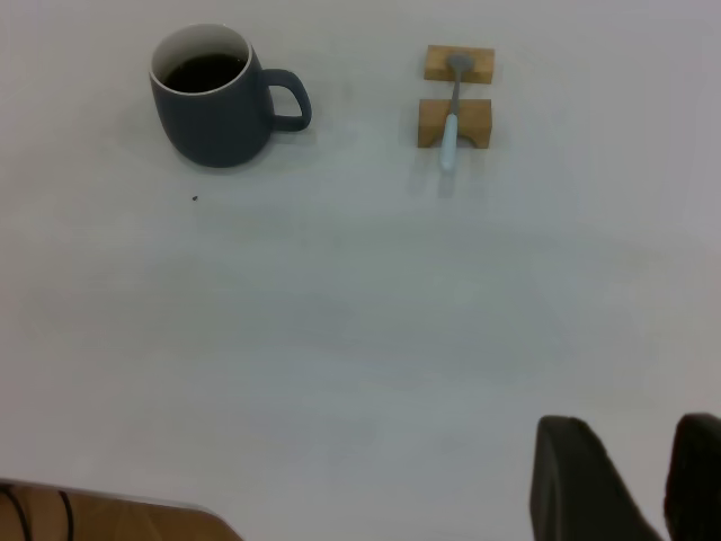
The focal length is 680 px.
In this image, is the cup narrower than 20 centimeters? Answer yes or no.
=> Yes
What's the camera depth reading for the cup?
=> 53.1 centimeters
